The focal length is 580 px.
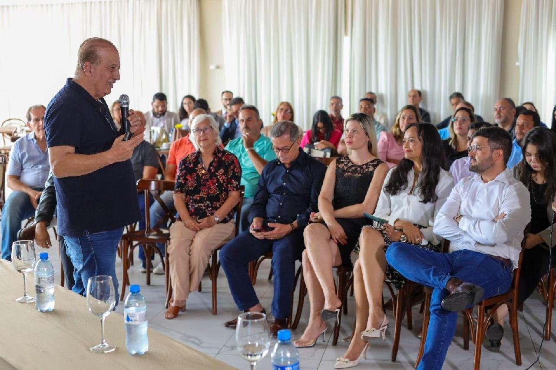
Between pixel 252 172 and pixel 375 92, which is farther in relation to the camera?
pixel 375 92

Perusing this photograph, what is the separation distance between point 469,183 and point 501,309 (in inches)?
25.4

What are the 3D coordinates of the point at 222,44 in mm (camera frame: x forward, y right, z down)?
(8898, -854, -2172)

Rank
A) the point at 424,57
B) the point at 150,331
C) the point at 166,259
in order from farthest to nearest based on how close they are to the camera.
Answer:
the point at 424,57 → the point at 166,259 → the point at 150,331

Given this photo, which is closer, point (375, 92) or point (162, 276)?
point (162, 276)

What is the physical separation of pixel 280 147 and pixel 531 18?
16.8 feet

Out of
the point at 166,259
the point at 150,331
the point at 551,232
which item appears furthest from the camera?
the point at 166,259

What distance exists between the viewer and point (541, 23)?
7000 millimetres

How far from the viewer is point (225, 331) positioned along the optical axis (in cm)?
309

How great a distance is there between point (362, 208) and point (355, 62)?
5.18 metres

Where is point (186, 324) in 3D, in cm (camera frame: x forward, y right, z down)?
(319, -51, 77)

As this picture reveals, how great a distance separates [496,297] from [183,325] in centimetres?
164

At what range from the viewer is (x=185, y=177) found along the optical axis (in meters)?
3.55

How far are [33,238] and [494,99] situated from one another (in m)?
5.90

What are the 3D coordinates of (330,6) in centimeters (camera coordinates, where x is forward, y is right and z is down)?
(796, 73, -247)

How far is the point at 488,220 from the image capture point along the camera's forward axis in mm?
2639

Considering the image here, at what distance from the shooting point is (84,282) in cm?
227

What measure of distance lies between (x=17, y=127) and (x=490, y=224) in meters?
6.81

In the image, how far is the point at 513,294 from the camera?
2592 millimetres

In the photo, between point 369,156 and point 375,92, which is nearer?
point 369,156

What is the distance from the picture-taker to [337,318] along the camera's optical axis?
287cm

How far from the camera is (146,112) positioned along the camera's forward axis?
7.93 metres

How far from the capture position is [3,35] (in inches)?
388
